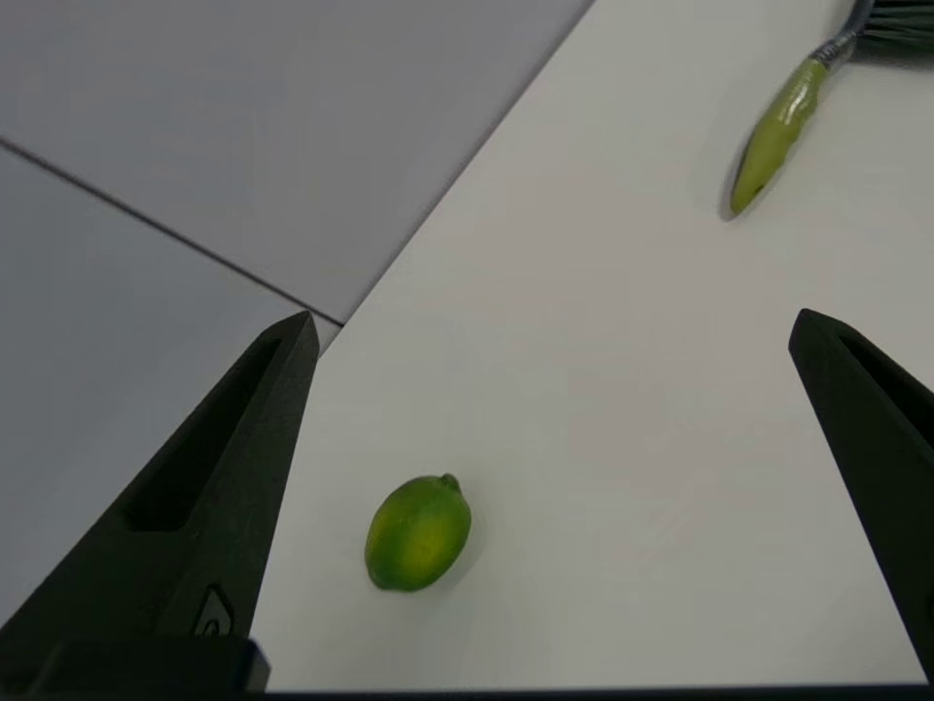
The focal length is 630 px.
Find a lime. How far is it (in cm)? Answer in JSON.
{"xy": [418, 533], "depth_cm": 41.6}
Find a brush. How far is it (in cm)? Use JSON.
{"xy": [793, 117], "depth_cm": 43.4}
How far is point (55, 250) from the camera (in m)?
0.35
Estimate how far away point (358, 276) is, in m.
0.54
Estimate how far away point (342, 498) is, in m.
0.52
